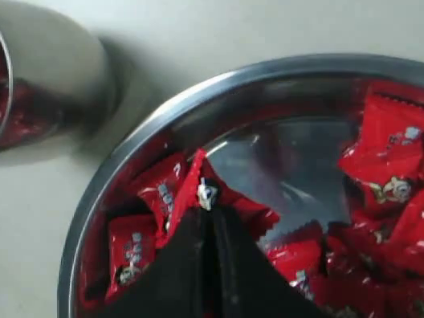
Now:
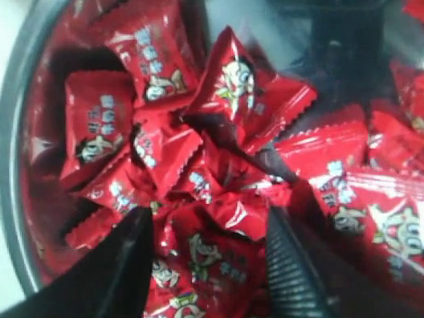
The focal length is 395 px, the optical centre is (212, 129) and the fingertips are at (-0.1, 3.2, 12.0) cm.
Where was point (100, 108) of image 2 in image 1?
[132, 242]
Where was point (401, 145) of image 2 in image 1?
[345, 261]
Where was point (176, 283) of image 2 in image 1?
out of view
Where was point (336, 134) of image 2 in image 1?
[299, 250]
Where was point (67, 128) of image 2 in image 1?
[110, 260]
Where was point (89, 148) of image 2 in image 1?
[124, 273]
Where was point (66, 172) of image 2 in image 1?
[108, 294]
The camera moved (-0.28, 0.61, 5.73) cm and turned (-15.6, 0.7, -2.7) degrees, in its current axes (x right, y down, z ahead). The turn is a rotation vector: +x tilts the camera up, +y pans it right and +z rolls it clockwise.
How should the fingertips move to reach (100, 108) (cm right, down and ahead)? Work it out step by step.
Same point in image 1: (132, 242)
Lens distortion: small
Corrected for the turn = (132, 242) rotated by (15.6, -0.7, 2.7) degrees = (127, 128)
Shift in x = 127 - 100 = 27 px
Pixels from centre = 127 - 212 = -85 px
Depth = (focal length · move right - pixels from centre · move ahead) / shift = (395 · (-0.28) - (-85) · 5.73) / 27 = (-110.6 - (-487.05)) / 27 = 376.45 / 27 = 13.9 cm
Right of the camera = (x - centre x) · depth / focal length = (100 - 212) · 13.9 / 395 = -3.9 cm
Down from the camera = (y - centre y) · depth / focal length = (108 - 129) · 13.9 / 395 = -0.7 cm
Offset = (right, down, depth) - fingertips = (-3.9, -0.7, 13.9) - (-0.1, 3.2, 12.0) = (-3.8, -3.9, 1.9) cm
Is that point where the fingertips would close? no
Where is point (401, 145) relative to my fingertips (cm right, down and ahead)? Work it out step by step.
Same point in image 1: (345, 261)
Lens distortion: small
Corrected for the turn = (345, 261) rotated by (15.6, -0.7, 2.7) degrees = (329, 154)
Shift in x = 329 - 401 = -72 px
Pixels from centre = 329 - 212 = 117 px
Depth = (focal length · move right - pixels from centre · move ahead) / shift = (395 · (-0.28) - 117 · 5.73) / (-72) = (-110.6 - 670.41) / (-72) = -781.01 / (-72) = 10.8 cm
Right of the camera = (x - centre x) · depth / focal length = (401 - 212) · 10.8 / 395 = 5.2 cm
Down from the camera = (y - centre y) · depth / focal length = (145 - 129) · 10.8 / 395 = 0.4 cm
Offset = (right, down, depth) - fingertips = (5.2, 0.4, 10.8) - (-0.1, 3.2, 12.0) = (5.3, -2.8, -1.2) cm
Is that point where the fingertips would close? no
